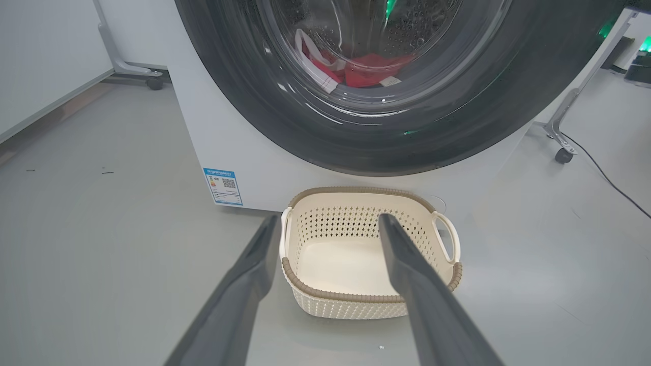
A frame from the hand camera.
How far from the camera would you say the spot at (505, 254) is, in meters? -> Around 0.504 m
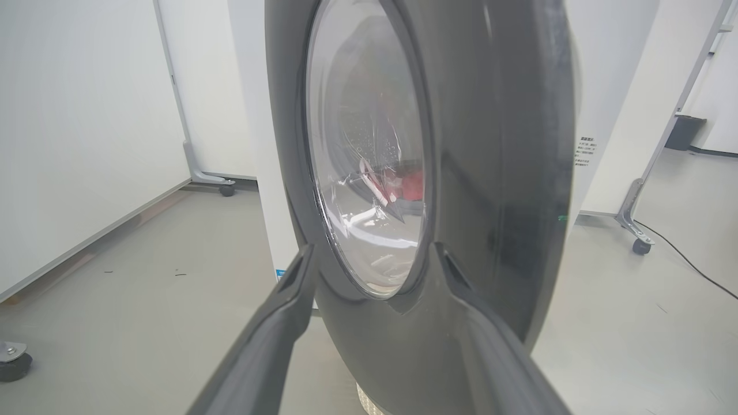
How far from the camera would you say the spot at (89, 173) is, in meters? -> Around 0.618 m
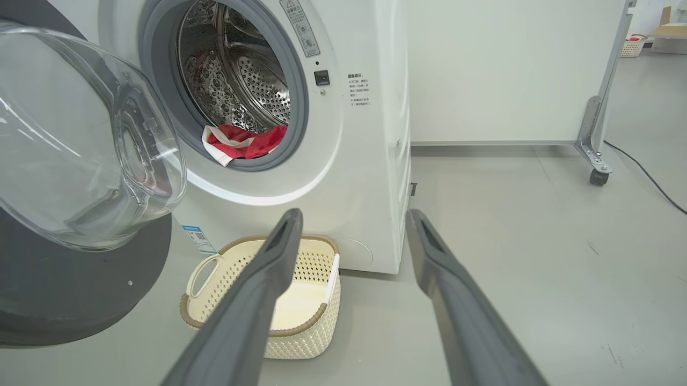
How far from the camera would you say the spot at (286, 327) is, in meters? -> Around 0.477 m
